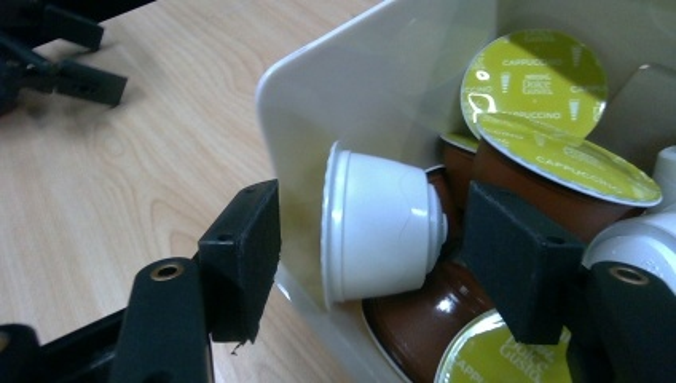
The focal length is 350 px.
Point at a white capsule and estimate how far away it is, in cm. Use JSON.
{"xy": [375, 227], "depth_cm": 8.3}
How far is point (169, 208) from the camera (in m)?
0.203
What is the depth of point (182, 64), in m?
0.292
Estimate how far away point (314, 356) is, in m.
0.150
